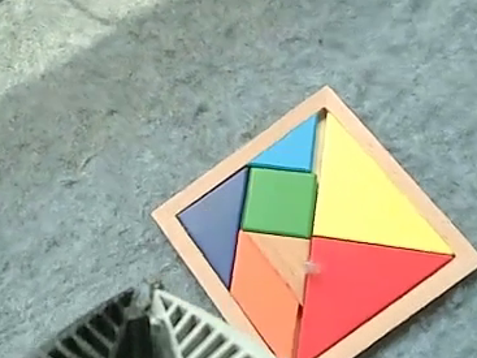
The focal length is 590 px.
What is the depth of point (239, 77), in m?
0.344
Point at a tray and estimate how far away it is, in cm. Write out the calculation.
Pixel: (170, 215)
Edges: (247, 143), (386, 335)
Size in the image = √((386 - 247)² + (335 - 143)²) = 237 px
Actual size ≈ 12.2 cm
Depth = focal length · actual size / size in the image = 590 · 12.2 / 237 = 30.4 cm
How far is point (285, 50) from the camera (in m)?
0.343
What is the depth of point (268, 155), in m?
0.320
